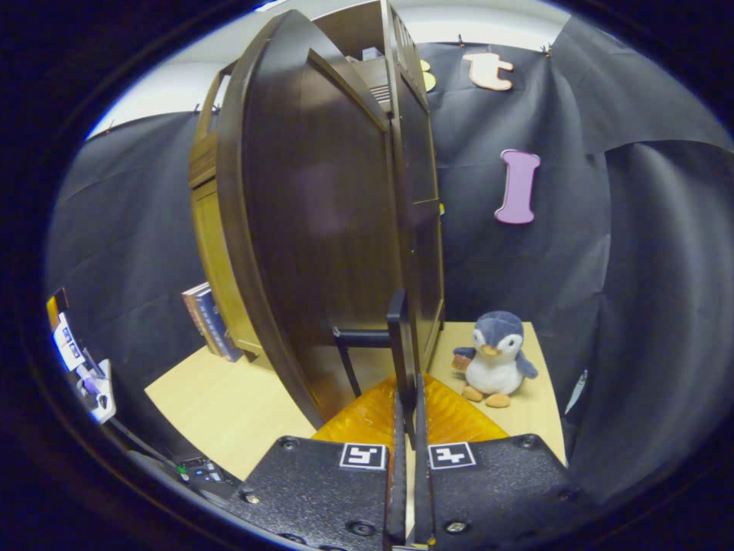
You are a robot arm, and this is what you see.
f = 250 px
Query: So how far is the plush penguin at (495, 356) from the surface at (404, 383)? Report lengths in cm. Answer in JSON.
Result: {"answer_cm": 36.0}
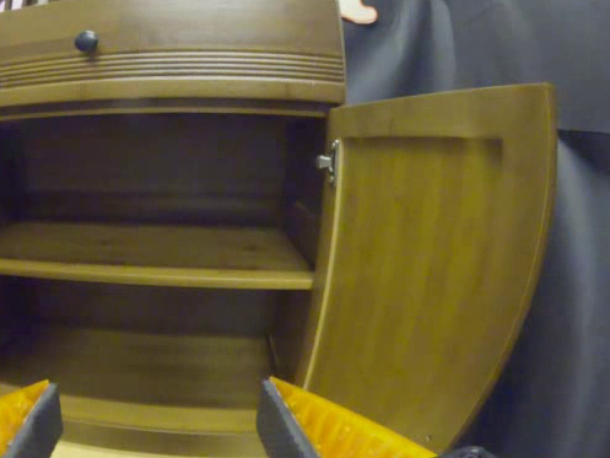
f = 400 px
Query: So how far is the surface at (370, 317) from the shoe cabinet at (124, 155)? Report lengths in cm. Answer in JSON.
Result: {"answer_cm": 63.5}
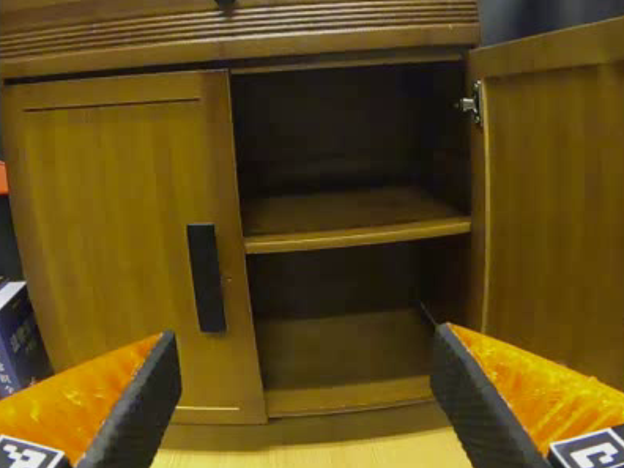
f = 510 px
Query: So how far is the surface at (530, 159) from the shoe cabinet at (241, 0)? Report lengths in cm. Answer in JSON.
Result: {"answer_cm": 33.8}
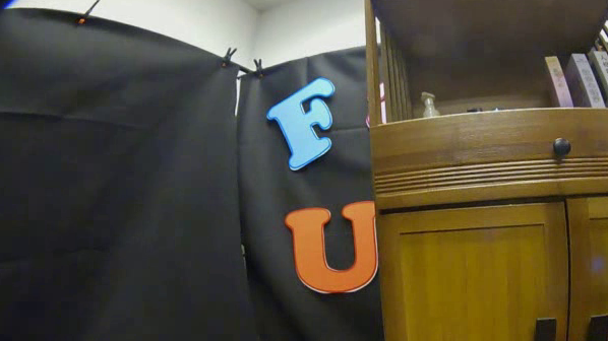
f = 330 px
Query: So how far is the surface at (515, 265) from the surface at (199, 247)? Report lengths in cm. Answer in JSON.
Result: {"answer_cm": 80.5}
